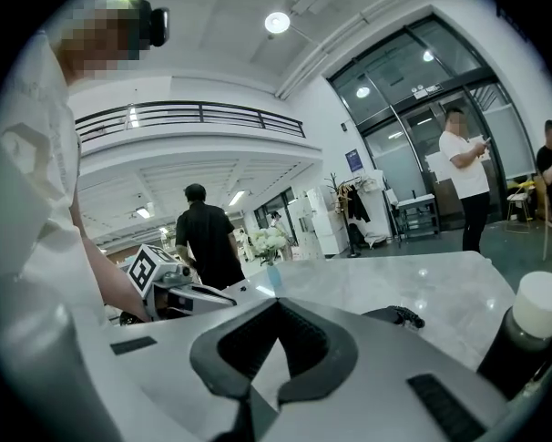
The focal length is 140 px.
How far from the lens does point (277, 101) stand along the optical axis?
9.167ft

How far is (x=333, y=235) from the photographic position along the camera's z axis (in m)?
2.55

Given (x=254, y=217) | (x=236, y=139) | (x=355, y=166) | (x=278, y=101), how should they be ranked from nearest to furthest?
(x=236, y=139), (x=355, y=166), (x=278, y=101), (x=254, y=217)

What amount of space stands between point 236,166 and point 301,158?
4.086 feet

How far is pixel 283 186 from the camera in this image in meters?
3.66

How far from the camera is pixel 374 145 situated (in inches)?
83.50

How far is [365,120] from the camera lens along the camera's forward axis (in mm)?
2044

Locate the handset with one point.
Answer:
(403, 316)

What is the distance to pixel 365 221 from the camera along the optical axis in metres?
2.15

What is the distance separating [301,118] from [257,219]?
2.94 m

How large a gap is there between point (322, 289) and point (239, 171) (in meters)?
2.62

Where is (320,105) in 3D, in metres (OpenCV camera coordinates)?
(0.954, -2.583, 2.478)

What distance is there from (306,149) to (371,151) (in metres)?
1.28

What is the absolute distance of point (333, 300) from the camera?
1.175ft

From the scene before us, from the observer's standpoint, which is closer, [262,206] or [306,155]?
[306,155]

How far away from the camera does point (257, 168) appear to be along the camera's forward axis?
2827 mm

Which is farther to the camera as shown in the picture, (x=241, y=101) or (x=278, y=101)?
(x=278, y=101)

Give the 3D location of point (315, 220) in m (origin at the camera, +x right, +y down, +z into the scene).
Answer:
(0.829, -0.021, 2.814)
